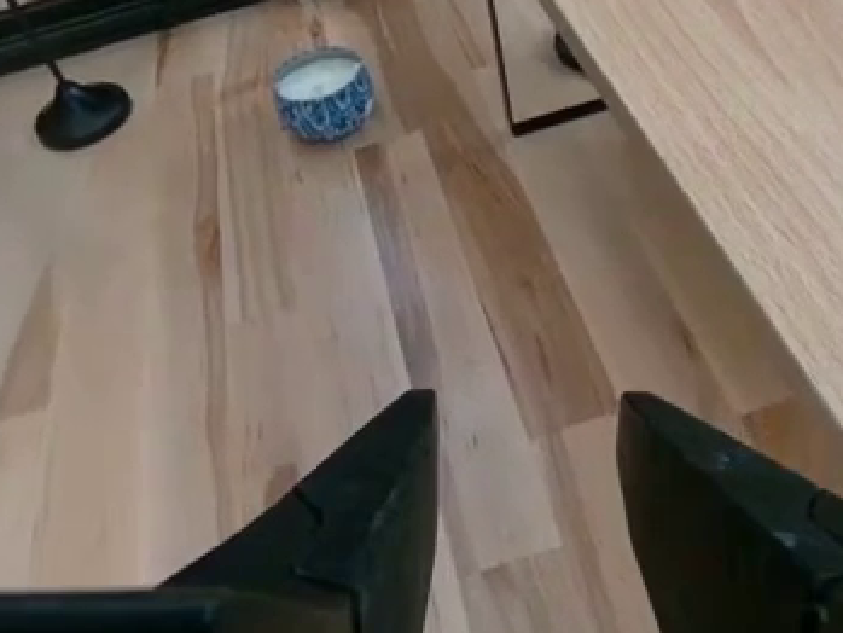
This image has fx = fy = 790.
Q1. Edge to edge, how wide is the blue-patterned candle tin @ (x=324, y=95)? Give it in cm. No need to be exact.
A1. 6 centimetres.

